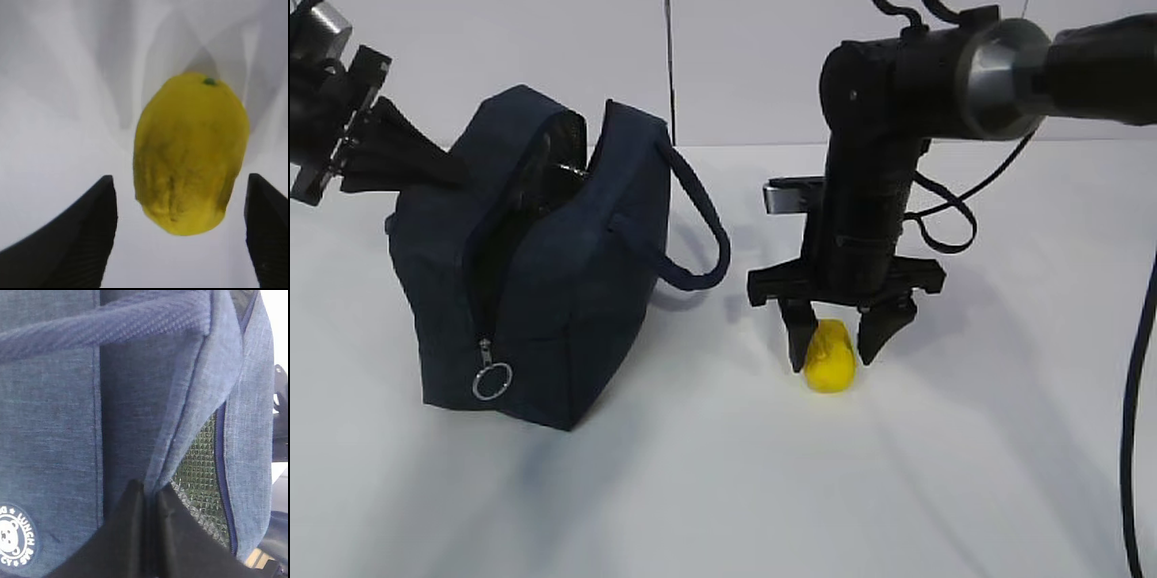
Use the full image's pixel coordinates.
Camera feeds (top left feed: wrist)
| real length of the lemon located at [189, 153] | 6.2 cm |
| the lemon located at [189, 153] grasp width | 4.1 cm |
